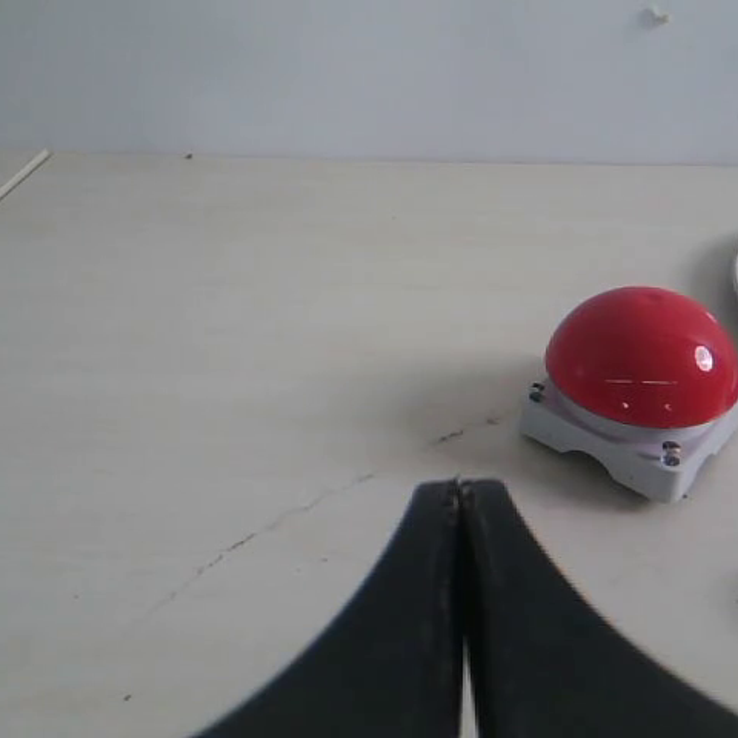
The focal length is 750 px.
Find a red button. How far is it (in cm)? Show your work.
Position in the image: (643, 359)
Edges: (601, 465), (687, 296)
Size in the image = √((687 − 601)² + (465 − 296)²) = 190 px
Physical size ≈ 8.7 cm
Distance = focal length × physical size ÷ size in the image = 750 × 8.7 ÷ 190 = 34.3 cm
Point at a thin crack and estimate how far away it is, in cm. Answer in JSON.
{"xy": [269, 526], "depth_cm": 34.3}
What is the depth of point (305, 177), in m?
0.662
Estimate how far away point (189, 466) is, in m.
0.373
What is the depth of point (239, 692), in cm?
28.0
